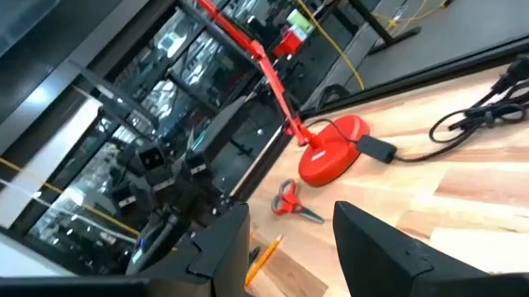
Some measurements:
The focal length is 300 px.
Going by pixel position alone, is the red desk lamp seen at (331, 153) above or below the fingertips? In the image, the red desk lamp seen at (331, 153) is above the fingertips.
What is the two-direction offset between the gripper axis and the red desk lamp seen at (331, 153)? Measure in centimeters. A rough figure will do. It's 10 cm right and 11 cm down.
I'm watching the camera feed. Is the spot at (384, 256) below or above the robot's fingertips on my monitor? The spot at (384, 256) appears below the robot's fingertips in the frame.
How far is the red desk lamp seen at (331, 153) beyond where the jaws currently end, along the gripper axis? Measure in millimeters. About 379 mm.
